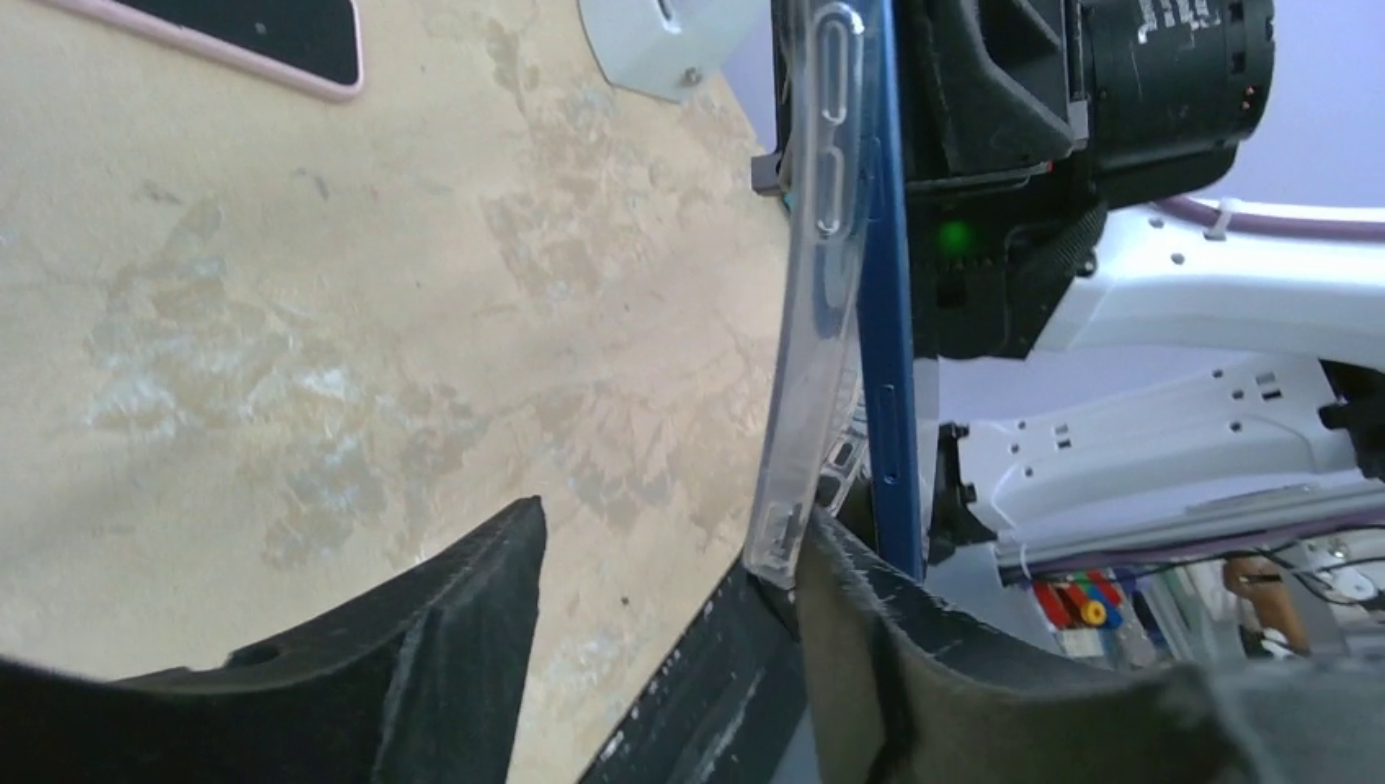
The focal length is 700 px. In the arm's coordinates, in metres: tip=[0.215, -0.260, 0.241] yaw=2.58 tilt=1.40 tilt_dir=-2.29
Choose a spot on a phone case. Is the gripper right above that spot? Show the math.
Phone case: pixel (812, 294)
Going straight down, the gripper lands at: (665, 513)
Gap right in the picture ≈ -0.019 m (measured in the arm's xy plane; from this camera angle, the point appears right of the landing spot)
Gap up in the picture ≈ 0.017 m
Picture right, in the arm's axes = (cos(yaw), sin(yaw)) = (cos(2.58), sin(2.58)) = (-0.846, 0.533)
Picture up, in the arm's axes = (-sin(yaw), cos(yaw)) = (-0.533, -0.846)
Move = gap right · picture right + gap up · picture up = -0.019 · (-0.846, 0.533) + 0.017 · (-0.533, -0.846) = (0.007, -0.025) m
New position = tip + move = (0.215, -0.260) + (0.007, -0.025) = (0.222, -0.285) m
Length of the move = √(0.007² + (-0.025)²) = 0.026 m
Lined up (within 0.02 m)? 0.026 ≥ 0.02, so no
